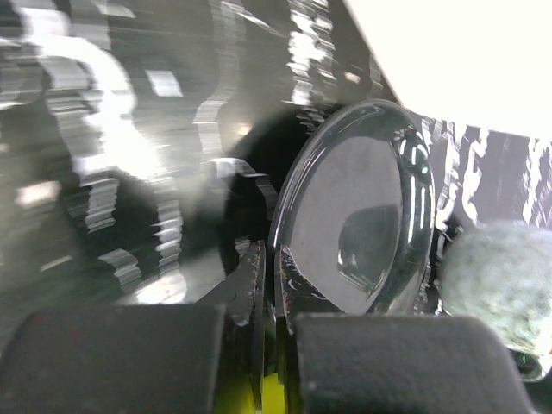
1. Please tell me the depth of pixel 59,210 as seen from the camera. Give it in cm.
11.9
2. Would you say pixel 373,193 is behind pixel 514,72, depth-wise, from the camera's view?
yes
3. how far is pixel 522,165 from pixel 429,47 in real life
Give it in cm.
26.5
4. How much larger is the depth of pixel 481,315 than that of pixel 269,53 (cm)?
8.7
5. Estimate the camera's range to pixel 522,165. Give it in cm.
33.9
